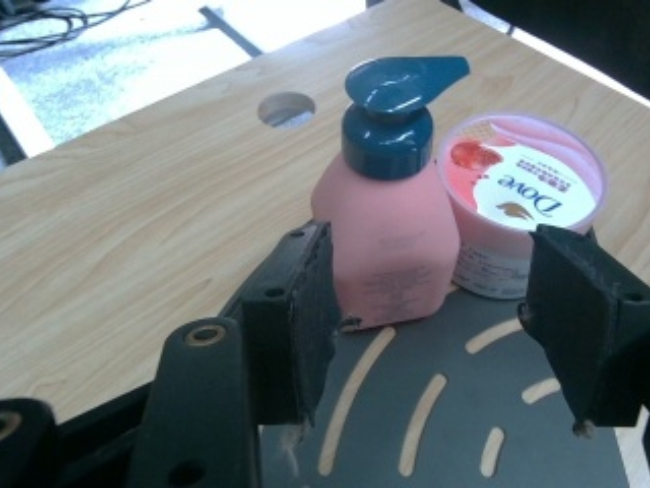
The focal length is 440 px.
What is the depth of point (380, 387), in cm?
24.2
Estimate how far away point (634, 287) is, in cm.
7.7
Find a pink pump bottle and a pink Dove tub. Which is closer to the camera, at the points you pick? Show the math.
Pink pump bottle: at (380, 198), depth ≈ 18.6 cm
Pink Dove tub: at (523, 171), depth ≈ 24.6 cm
Comparison: 18.6 < 24.6
Answer: pink pump bottle
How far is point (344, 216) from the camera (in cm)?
19.4
